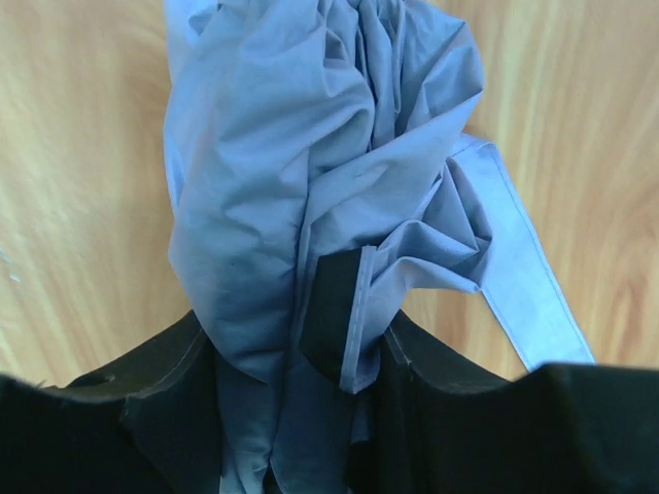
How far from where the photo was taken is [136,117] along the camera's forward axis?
0.378 ft

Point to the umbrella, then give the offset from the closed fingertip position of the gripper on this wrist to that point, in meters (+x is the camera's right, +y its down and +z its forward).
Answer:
(315,206), offset (0.015, -0.026, -0.053)

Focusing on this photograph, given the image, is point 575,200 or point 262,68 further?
point 575,200

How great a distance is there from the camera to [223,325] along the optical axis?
3.81 inches

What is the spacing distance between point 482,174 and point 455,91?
0.06 metres

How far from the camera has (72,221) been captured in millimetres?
122

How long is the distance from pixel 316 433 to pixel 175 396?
1.60 inches

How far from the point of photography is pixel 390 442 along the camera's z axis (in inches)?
3.63

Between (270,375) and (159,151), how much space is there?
0.07 m

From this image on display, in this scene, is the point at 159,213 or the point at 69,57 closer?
the point at 69,57

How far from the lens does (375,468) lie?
0.354ft

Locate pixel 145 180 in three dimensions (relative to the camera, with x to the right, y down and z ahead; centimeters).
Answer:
(-5.3, -1.9, 12.3)

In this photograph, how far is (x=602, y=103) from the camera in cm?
16.3

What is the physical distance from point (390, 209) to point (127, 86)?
7.5 centimetres

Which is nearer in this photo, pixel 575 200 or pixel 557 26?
pixel 557 26

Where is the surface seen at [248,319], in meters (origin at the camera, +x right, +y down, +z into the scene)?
(-0.018, 0.016, 0.098)

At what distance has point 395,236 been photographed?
10.4 centimetres

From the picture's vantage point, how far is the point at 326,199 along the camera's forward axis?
0.10m
